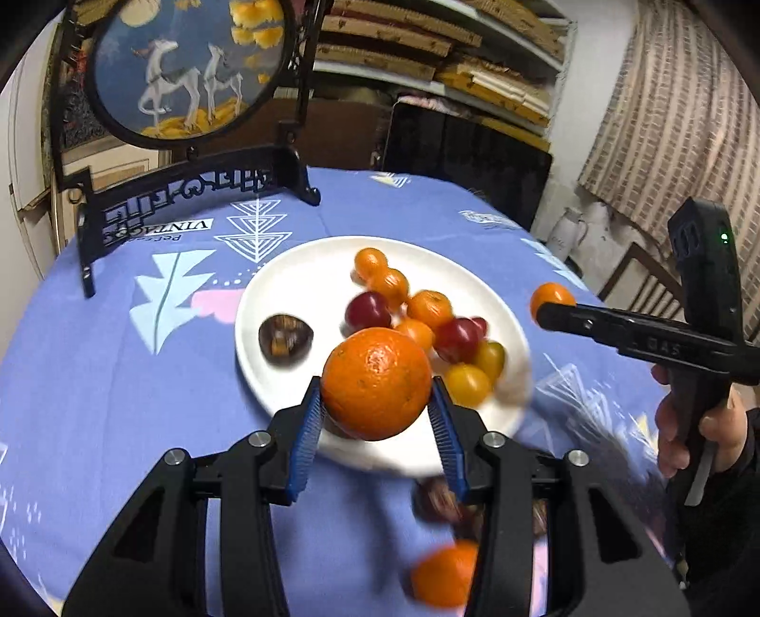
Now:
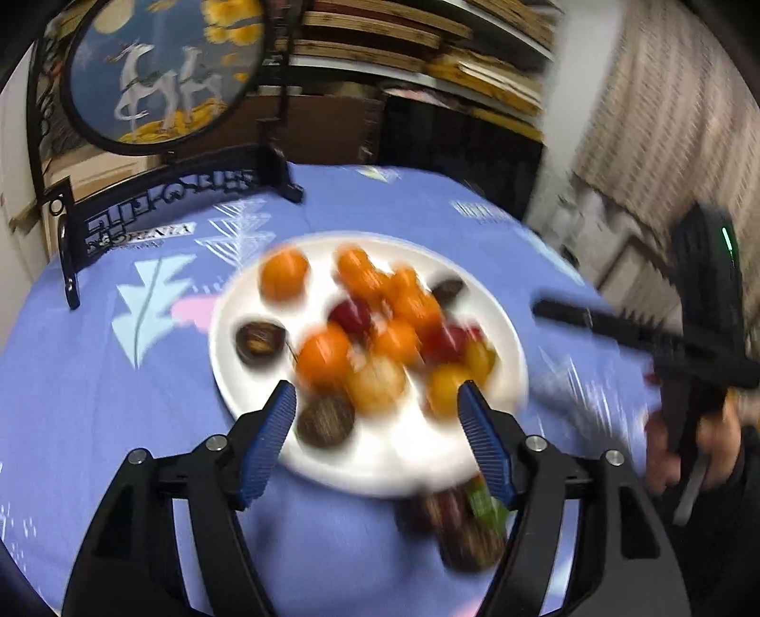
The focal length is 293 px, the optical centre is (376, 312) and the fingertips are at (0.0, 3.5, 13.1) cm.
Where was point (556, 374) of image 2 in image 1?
[560, 377]
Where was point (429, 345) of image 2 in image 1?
[444, 342]
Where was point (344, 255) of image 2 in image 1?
[363, 255]
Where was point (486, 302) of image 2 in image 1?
[496, 305]
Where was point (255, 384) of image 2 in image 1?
[277, 375]
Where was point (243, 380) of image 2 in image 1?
[267, 371]
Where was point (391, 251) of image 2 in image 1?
[406, 253]
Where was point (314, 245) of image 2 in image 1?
[333, 244]
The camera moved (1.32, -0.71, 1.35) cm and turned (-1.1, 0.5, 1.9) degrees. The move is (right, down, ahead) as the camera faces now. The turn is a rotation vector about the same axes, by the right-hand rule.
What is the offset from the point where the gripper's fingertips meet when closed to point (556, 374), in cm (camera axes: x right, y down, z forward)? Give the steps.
Match in image 1: (560, 377)
Lens distortion: too large to triangulate
Depth ≈ 26.5 cm
Right of the camera ≈ 19.3 cm
Down from the camera ≈ 6.6 cm
Offset = (right, down, depth) - fingertips = (19.3, 6.6, 26.5) - (0.0, 3.5, 13.1) = (19.3, 3.1, 13.4) cm
Between the fingers? no
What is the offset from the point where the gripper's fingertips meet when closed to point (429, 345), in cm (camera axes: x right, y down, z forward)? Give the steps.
Match in image 1: (444, 342)
Lens distortion: too large to triangulate
Depth ≈ 20.9 cm
Right of the camera = (x - centre x) · depth / focal length = (429 - 376) · 20.9 / 293 = 3.8 cm
Down from the camera = (y - centre y) · depth / focal length = (345 - 312) · 20.9 / 293 = 2.4 cm
Offset = (right, down, depth) - fingertips = (3.8, 2.4, 20.9) - (0.0, 3.5, 13.1) = (3.8, -1.1, 7.8) cm
Between the fingers? no
